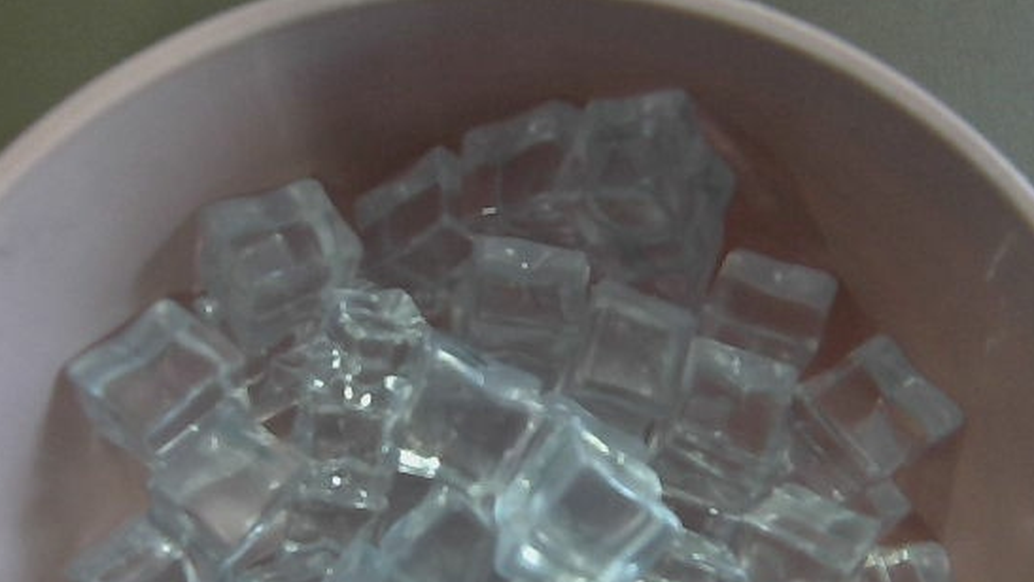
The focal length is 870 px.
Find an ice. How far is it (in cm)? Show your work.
Pixel: (165, 369)
Endpoints: (95, 423), (216, 332)
Size in the image = sqrt((216 - 95)**2 + (423 - 332)**2) = 151 px
True size ~ 2.8 cm
Depth = focal length * true size / size in the image = 870 * 2.8 / 151 = 16.1 cm
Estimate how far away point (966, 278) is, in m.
0.138
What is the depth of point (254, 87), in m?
0.124
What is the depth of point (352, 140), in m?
0.156
